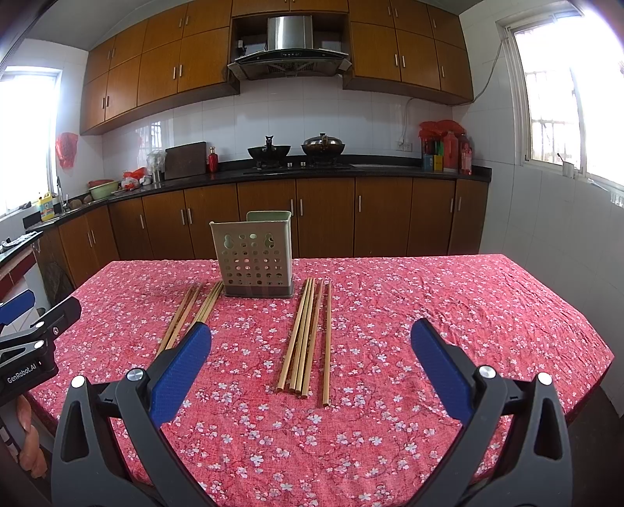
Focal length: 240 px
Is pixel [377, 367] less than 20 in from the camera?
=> Yes
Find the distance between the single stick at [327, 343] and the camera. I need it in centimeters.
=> The depth is 30.9 cm.
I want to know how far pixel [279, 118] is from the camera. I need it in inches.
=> Close to 69.8 in.
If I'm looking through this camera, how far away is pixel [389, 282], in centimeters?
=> About 46.4 cm.
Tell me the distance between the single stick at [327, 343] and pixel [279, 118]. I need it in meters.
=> The distance is about 1.944 m.
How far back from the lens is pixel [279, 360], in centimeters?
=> Somewhere near 28.6 cm.
